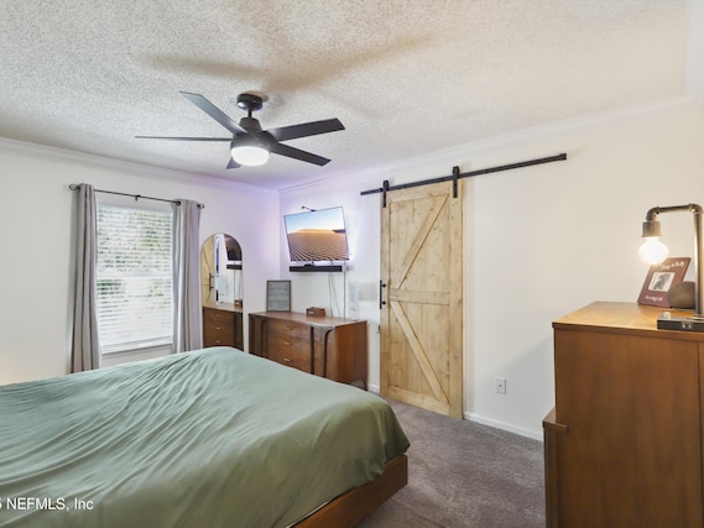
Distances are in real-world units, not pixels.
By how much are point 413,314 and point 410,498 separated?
1.77 m

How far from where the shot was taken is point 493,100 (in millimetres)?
2393

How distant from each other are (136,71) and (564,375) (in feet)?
8.63

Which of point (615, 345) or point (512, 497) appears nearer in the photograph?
point (615, 345)

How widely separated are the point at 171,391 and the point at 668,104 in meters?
3.66

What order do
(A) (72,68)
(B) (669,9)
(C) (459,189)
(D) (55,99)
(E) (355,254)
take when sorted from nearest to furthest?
1. (B) (669,9)
2. (A) (72,68)
3. (D) (55,99)
4. (C) (459,189)
5. (E) (355,254)

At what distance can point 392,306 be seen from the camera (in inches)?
150

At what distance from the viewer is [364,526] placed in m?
1.93

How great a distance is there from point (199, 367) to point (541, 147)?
313 cm

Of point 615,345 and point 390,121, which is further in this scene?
point 390,121

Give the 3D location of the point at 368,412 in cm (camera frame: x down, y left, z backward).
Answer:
(81, -9, -194)

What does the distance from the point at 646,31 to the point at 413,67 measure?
109cm

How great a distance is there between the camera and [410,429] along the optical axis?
10.1ft

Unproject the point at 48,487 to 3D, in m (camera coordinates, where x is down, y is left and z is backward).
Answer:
(0.76, 1.02, -1.20)

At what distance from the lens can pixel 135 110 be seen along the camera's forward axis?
2499 mm

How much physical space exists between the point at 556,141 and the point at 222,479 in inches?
124

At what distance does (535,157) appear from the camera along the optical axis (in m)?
2.92

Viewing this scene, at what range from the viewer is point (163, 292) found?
4078 millimetres

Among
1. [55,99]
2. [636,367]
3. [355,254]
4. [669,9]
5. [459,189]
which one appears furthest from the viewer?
[355,254]

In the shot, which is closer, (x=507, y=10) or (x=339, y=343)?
(x=507, y=10)

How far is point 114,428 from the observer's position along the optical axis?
164 centimetres

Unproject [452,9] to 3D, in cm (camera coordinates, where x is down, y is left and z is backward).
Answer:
(-109, -43, -153)

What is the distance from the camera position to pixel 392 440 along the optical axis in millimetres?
2064
